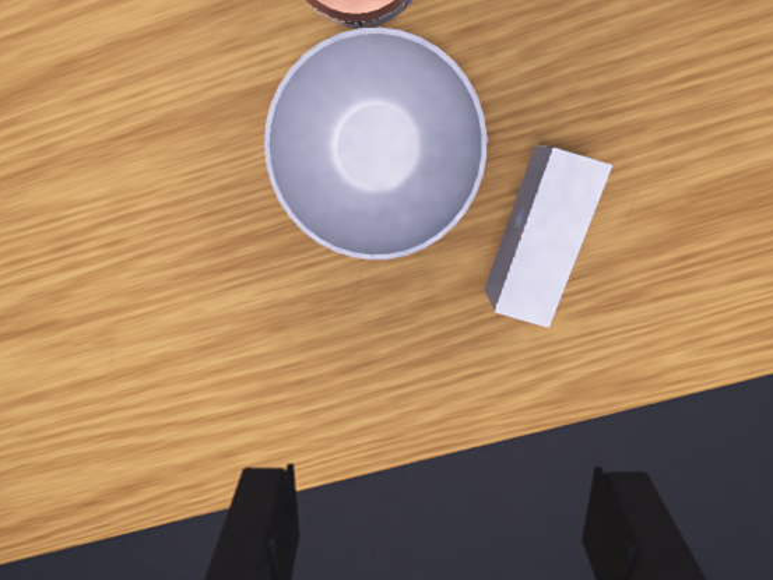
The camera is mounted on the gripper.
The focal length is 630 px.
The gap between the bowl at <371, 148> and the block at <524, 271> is 3.2 cm.
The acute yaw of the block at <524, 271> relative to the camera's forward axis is 11 deg.
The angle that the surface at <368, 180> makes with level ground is 0 deg.
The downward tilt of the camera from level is 75 deg.
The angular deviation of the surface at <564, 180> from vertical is 90 deg.
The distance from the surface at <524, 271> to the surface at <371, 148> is 12.8 cm.
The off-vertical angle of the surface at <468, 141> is 30 deg.
